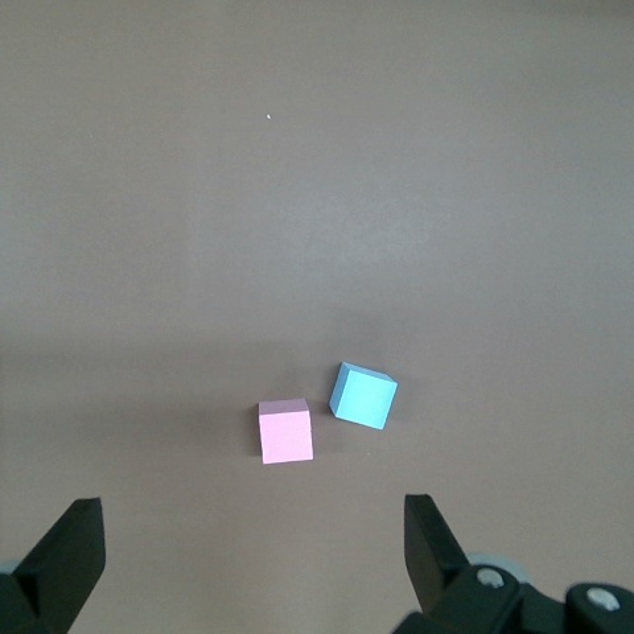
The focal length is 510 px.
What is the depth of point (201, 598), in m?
0.68
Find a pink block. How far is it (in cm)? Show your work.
Location: (283, 419)
Edges: (283, 400), (288, 461)
Apparent span = √((288 - 283)² + (461 - 400)²) = 61 px
Actual span ≈ 7.3 cm
Distance from the camera = focal length × actual span / apparent span = 510 × 7.3 / 61 = 61.0 cm
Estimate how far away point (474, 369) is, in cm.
66.8
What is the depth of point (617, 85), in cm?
64.2
